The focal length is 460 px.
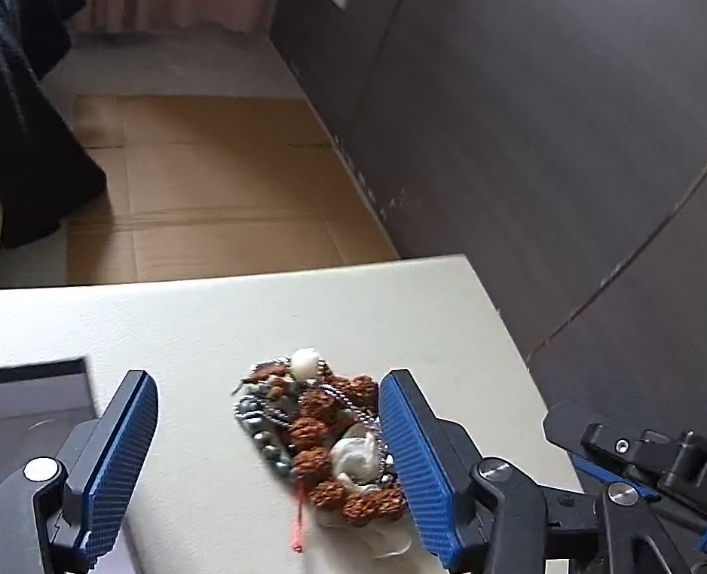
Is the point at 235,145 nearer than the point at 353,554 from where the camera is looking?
No

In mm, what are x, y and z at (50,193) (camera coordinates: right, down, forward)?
(-506, -155, 652)

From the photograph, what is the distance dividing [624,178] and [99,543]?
681 millimetres

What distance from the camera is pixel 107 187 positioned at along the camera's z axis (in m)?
0.84

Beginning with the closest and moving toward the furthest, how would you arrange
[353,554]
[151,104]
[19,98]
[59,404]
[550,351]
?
[59,404] → [353,554] → [19,98] → [550,351] → [151,104]

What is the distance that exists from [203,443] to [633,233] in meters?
0.60

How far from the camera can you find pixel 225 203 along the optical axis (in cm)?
94.0

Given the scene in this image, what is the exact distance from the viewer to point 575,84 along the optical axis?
0.60 meters

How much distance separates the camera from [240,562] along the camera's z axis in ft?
0.64

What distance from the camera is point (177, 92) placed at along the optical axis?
3.689 ft

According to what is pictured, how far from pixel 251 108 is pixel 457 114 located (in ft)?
2.05

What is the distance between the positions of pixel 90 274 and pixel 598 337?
83.8 cm

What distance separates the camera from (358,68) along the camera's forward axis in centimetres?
107.2

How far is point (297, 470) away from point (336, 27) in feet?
3.96

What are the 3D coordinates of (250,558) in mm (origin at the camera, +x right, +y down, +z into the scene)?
(-45, 137, 200)

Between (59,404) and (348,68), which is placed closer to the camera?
(59,404)

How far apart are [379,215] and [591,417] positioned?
3.101 feet

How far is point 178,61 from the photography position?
4.007ft

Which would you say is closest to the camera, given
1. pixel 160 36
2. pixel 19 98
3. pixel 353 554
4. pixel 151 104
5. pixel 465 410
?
pixel 353 554

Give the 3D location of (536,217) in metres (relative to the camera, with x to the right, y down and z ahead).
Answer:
(0.299, -0.106, 0.706)

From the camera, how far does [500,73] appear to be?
713 millimetres

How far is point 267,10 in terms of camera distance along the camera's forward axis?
1388mm

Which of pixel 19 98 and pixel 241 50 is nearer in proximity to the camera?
pixel 19 98
